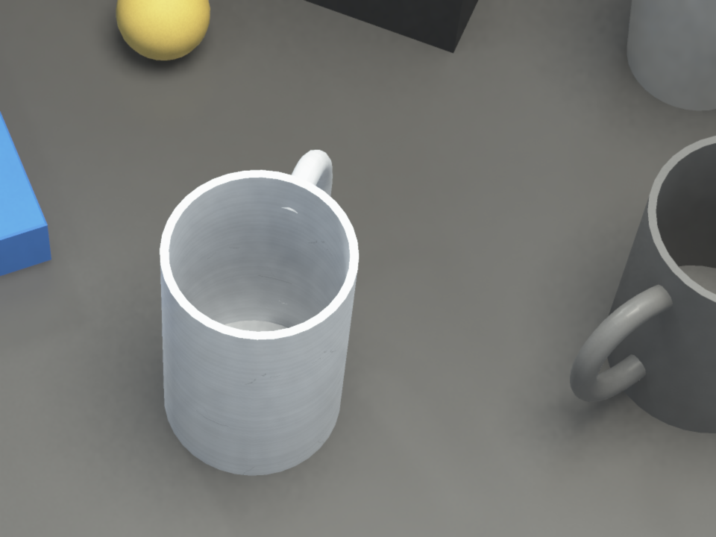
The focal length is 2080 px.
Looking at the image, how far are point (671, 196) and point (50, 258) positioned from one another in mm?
248

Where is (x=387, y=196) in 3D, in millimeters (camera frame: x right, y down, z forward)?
(12, -30, 866)

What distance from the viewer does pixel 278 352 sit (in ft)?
2.343

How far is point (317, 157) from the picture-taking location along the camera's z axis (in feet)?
2.508

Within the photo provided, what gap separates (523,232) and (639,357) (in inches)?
3.47

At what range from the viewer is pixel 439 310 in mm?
839

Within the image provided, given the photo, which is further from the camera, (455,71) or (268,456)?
(455,71)

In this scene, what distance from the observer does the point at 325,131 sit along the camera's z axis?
88.0cm

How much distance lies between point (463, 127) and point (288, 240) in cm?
14.4

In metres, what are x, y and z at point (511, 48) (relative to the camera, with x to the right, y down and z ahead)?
(0.067, -0.096, 0.910)

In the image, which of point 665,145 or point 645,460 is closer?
point 645,460

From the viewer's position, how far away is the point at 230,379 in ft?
2.399

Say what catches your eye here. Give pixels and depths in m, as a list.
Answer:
- mug (664,303): 0.754 m

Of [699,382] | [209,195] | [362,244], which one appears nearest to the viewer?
[209,195]

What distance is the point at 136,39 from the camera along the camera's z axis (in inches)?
34.27

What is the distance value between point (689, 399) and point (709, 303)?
0.068 meters

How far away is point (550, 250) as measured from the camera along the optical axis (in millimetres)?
857

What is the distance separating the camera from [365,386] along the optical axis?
0.819 meters
